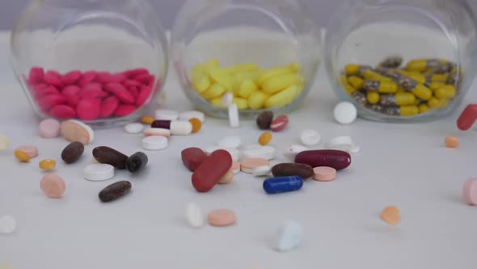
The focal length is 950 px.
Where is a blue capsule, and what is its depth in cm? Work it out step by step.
Pixel: (282, 184)
Edge pixels: (263, 186), (302, 181)
Size in pixels = √((302 - 263)² + (186 - 181)²) = 39 px
Real size ≈ 1.4 cm
Distance = focal length × real size / size in pixels = 950 × 1.4 / 39 = 34.1 cm
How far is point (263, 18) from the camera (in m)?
0.422
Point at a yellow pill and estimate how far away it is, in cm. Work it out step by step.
Pixel: (279, 83)
Edge pixels: (263, 88), (297, 77)
Size in pixels = √((297 - 263)² + (88 - 77)²) = 36 px
Real size ≈ 1.6 cm
Distance = focal length × real size / size in pixels = 950 × 1.6 / 36 = 42.2 cm
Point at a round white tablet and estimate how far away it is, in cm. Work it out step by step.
Pixel: (99, 172)
Edge pixels: (83, 173), (113, 171)
Size in pixels = √((113 - 83)² + (173 - 171)²) = 30 px
Real size ≈ 1.1 cm
Distance = focal length × real size / size in pixels = 950 × 1.1 / 30 = 34.8 cm
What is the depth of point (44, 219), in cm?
30.9
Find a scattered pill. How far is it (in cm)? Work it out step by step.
Pixel: (324, 159)
Edge pixels: (295, 157), (350, 160)
Size in pixels = √((350 - 295)² + (160 - 157)²) = 55 px
Real size ≈ 2.0 cm
Distance = focal length × real size / size in pixels = 950 × 2.0 / 55 = 34.5 cm
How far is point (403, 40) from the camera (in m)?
0.446
